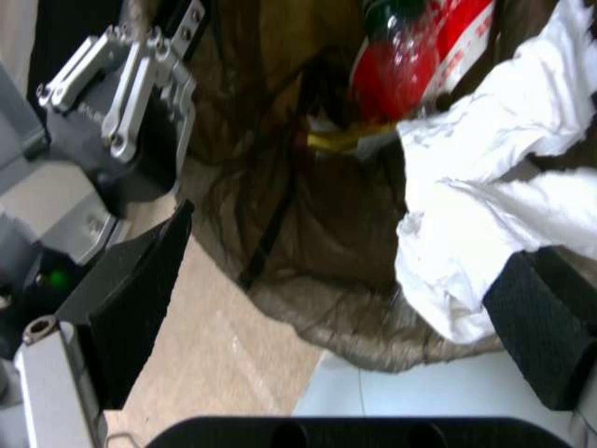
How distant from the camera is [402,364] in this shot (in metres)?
0.21

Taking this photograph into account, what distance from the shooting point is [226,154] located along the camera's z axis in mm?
252

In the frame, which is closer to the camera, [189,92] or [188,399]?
[189,92]

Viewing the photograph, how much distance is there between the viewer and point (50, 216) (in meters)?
0.15

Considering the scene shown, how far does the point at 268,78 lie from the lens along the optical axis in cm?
32.3

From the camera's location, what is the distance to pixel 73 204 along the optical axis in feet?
0.52

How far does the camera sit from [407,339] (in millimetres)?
216

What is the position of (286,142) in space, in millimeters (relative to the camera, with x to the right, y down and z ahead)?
(-14, -68, 331)

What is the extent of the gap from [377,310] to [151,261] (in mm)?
185

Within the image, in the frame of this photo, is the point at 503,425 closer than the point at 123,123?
Yes

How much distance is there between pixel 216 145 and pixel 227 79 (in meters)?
0.05

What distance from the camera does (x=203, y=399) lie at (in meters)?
1.03

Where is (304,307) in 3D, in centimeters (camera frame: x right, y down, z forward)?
(0.4, 4.8, 23.9)

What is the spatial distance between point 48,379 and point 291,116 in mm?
308

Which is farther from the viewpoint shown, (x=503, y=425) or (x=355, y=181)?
(x=355, y=181)

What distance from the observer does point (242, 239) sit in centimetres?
24.3

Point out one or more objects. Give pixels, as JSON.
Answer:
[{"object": "white tissue wad", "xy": [492, 187]}]

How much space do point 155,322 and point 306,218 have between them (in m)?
0.22
